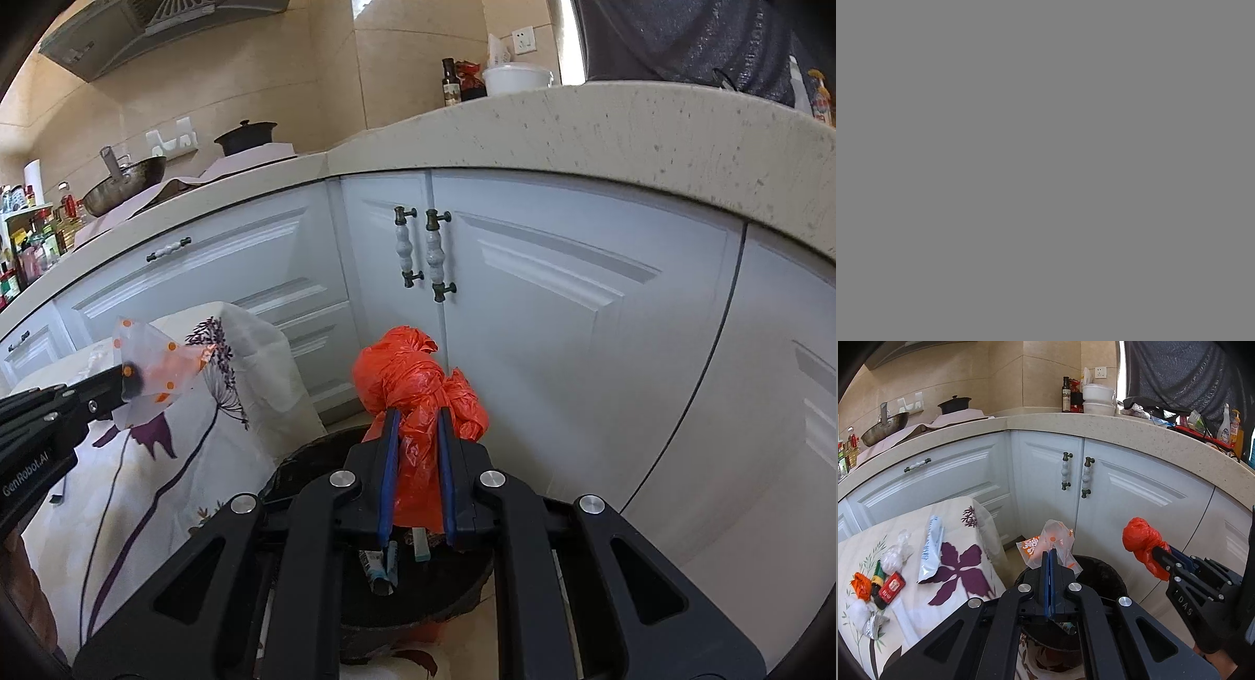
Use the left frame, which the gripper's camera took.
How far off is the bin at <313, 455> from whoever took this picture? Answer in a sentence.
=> It's roughly 38.0 cm from the lens.
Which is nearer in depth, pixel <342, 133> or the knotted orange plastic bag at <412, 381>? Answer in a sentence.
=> That would be the knotted orange plastic bag at <412, 381>.
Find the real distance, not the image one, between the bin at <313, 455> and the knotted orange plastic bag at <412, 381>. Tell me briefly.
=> ~31.7 cm
